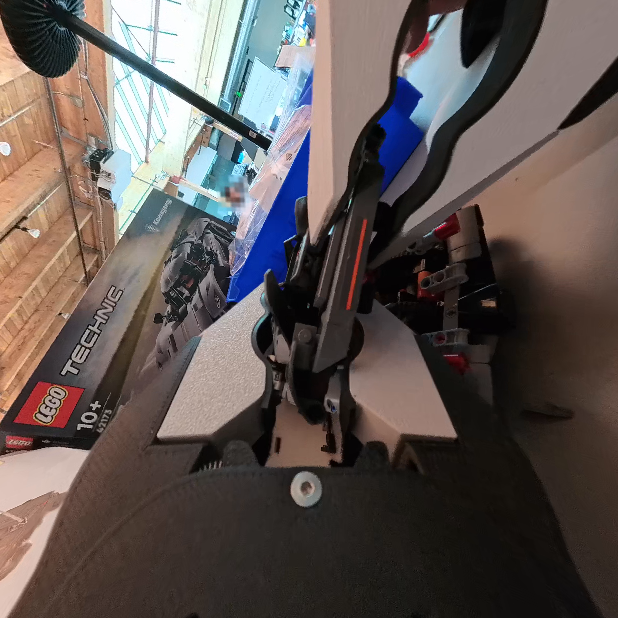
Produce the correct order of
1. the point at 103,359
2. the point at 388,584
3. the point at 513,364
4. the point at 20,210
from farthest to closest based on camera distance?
the point at 20,210, the point at 103,359, the point at 513,364, the point at 388,584

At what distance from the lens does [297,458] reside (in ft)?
0.86

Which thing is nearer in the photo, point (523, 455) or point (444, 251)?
point (523, 455)

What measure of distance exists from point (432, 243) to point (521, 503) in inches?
4.63

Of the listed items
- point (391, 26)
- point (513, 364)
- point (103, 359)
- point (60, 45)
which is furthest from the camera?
point (60, 45)

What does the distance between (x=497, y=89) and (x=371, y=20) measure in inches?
1.38

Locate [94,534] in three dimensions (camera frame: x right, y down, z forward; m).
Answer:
(-0.039, 0.041, 0.047)

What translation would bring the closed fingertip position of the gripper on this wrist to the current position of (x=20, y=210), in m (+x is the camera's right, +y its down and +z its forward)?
(-3.316, -1.120, 2.832)

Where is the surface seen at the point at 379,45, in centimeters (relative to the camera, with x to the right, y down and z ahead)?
(1.7, -6.2, 6.1)

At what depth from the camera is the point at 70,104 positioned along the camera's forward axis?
3383mm

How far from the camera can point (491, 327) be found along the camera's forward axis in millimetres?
118

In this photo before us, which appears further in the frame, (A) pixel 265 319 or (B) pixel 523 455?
(A) pixel 265 319

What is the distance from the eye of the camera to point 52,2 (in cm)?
84.9

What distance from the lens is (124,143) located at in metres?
4.54

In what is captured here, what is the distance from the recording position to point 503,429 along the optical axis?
0.207ft

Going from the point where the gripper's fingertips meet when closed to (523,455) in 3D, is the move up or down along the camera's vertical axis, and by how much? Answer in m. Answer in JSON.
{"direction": "down", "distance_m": 0.048}

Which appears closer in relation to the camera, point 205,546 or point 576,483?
point 205,546

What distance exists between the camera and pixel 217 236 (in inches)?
18.49

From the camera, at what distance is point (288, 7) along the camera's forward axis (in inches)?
167.47

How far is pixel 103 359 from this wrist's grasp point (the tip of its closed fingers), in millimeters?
293

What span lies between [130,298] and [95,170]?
183.28 inches

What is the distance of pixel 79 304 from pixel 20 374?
675.7 cm

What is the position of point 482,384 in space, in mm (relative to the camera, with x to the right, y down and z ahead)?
(69, 30, 103)

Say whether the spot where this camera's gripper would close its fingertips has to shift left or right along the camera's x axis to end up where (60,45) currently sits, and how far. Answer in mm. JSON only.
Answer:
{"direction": "left", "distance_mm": 906}

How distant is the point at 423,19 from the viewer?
0.10m

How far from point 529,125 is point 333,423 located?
0.22 meters

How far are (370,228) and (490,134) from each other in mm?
38
